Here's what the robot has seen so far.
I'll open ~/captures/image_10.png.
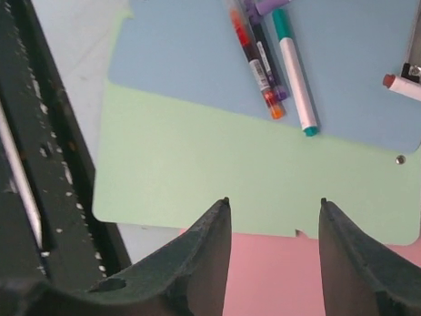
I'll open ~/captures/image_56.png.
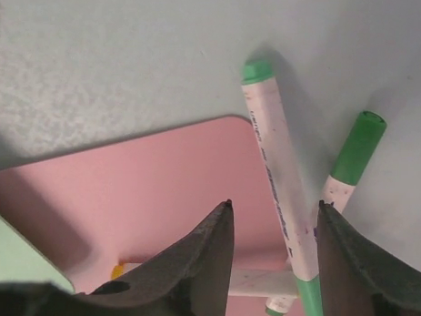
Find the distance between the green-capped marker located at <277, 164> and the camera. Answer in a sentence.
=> Seen from the camera, the green-capped marker located at <277, 164> lies at a depth of 153 millimeters.
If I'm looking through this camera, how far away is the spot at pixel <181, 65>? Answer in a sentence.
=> The spot at pixel <181, 65> is at a depth of 154 millimeters.
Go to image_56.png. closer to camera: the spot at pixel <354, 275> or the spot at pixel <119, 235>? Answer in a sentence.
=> The nearer to the camera, of the spot at pixel <354, 275> and the spot at pixel <119, 235>, is the spot at pixel <354, 275>.
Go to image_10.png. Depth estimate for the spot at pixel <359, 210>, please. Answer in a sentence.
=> The camera is separated from the spot at pixel <359, 210> by 326 millimeters.
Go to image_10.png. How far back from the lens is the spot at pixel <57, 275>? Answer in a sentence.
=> From the look of it, the spot at pixel <57, 275> is 425 millimeters from the camera.
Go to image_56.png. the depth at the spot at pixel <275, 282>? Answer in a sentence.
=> Along the camera's viewing axis, the spot at pixel <275, 282> is 184 millimeters out.
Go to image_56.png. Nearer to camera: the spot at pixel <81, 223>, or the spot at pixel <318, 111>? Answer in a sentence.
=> Comparing the spot at pixel <81, 223> with the spot at pixel <318, 111>, the nearer to the camera is the spot at pixel <318, 111>.
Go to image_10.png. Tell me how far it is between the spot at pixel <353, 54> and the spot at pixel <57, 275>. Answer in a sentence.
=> Between the spot at pixel <353, 54> and the spot at pixel <57, 275>, the distance is 362 millimeters.
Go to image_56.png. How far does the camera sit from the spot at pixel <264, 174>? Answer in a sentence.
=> In camera coordinates, the spot at pixel <264, 174> has a depth of 175 millimeters.
